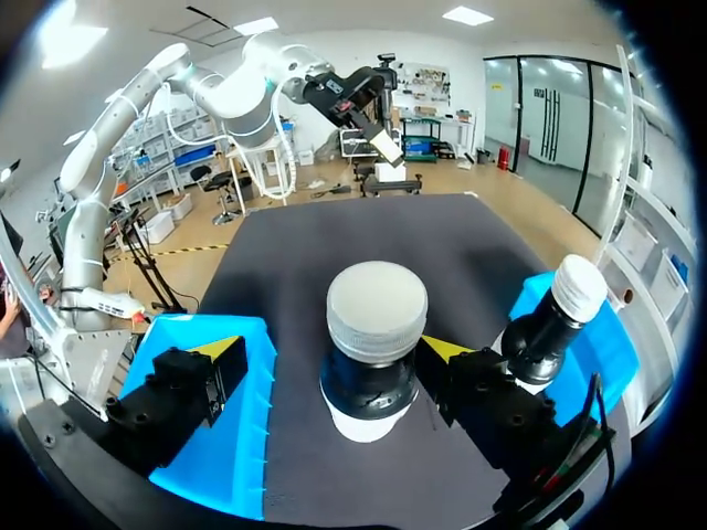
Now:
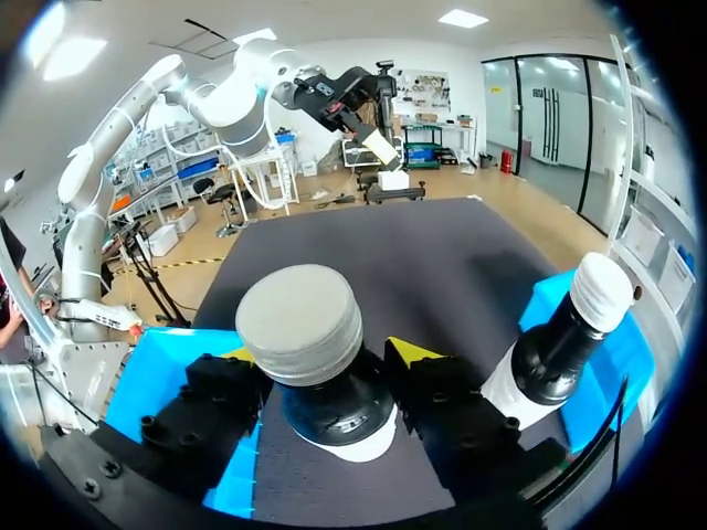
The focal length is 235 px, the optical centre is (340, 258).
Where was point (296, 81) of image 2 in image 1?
[307, 77]
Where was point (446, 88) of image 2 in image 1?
[447, 83]
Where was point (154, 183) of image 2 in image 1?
[150, 170]
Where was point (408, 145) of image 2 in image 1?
[405, 137]
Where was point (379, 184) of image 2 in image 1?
[376, 176]
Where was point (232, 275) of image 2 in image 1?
[234, 263]
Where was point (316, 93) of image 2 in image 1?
[326, 90]
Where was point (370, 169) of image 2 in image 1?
[367, 160]
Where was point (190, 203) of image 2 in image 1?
[186, 190]
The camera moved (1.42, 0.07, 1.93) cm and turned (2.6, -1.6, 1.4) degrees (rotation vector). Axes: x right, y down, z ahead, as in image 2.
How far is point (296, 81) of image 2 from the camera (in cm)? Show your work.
Same point in image 1: (307, 77)
Lens distortion: too large to triangulate
Depth ≈ 24.9 cm
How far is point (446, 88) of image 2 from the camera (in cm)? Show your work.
Same point in image 1: (447, 83)
Lens distortion: too large to triangulate
Depth ≈ 321.0 cm
